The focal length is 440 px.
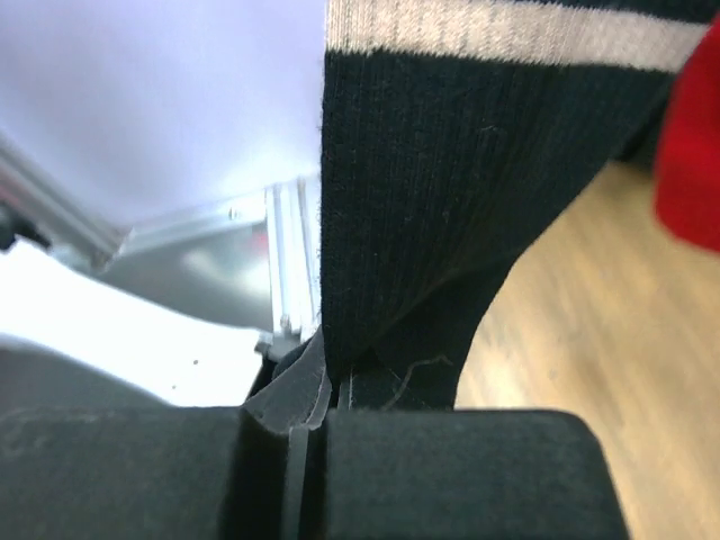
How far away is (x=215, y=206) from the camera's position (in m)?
0.531

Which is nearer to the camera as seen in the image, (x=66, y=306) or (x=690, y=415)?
(x=66, y=306)

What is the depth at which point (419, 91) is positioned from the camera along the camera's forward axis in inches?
2.47

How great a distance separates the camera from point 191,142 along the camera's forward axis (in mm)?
452

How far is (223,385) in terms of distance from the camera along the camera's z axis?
0.822 feet

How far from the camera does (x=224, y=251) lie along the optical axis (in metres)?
0.498

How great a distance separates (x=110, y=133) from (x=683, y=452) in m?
0.559

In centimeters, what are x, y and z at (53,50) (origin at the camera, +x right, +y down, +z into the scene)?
(-25.1, -18.0, 35.3)

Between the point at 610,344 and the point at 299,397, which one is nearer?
the point at 299,397

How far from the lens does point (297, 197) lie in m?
0.516

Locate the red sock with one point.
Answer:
[692,147]

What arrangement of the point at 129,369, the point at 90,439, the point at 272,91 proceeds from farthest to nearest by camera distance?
the point at 272,91 > the point at 129,369 > the point at 90,439

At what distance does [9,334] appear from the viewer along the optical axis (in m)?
0.264

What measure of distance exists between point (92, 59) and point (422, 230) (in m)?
0.407

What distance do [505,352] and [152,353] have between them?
278mm

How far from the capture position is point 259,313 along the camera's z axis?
17.67 inches

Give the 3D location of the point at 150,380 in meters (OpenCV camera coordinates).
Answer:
(-0.122, 0.062, 0.251)

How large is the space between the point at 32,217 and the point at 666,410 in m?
0.598
